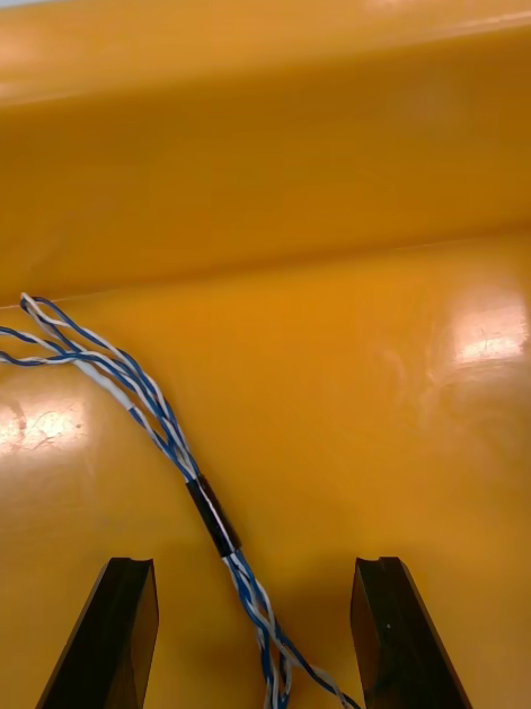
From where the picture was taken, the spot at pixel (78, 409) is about 0.116 meters away.
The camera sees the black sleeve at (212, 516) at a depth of 0.108 meters.
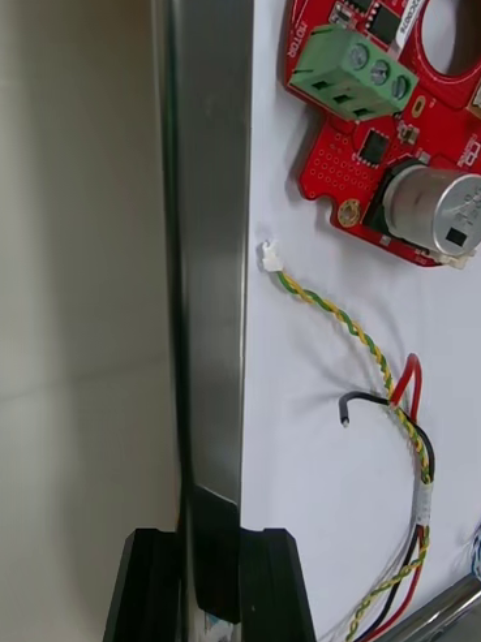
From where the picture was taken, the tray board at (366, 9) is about 0.119 meters away.
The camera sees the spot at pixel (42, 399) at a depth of 0.128 meters.
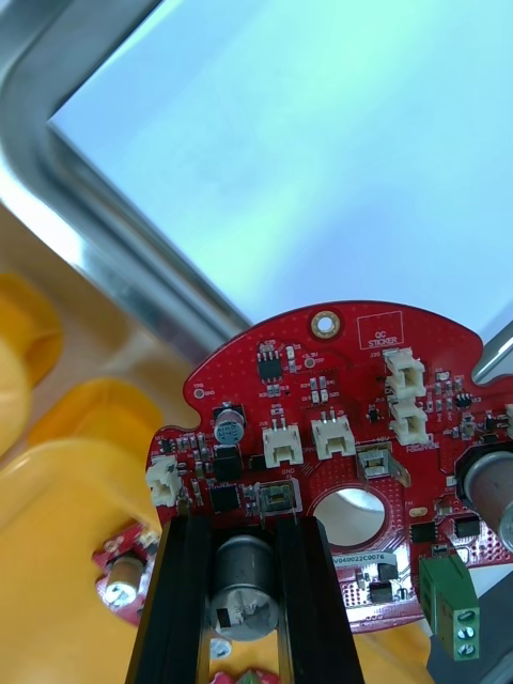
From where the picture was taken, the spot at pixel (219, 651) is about 0.221 meters away.
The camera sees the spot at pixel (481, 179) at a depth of 0.193 meters.
